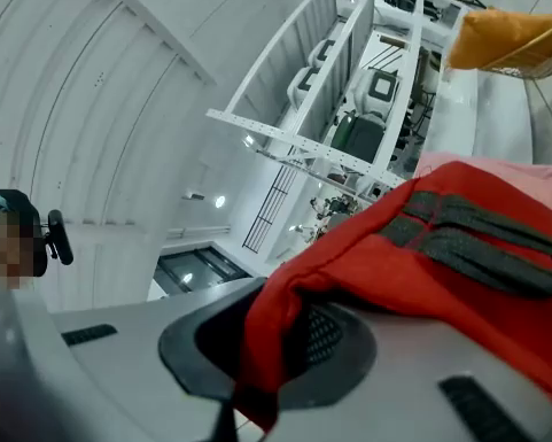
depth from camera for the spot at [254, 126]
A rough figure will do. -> 30 inches, roughly.
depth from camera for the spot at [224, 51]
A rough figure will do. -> 53 inches, roughly.
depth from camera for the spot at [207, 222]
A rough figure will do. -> 258 inches, roughly.
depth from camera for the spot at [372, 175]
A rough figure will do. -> 25 inches, roughly.
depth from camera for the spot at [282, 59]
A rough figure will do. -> 35 inches, roughly.
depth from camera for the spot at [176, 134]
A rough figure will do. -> 61 inches, roughly.
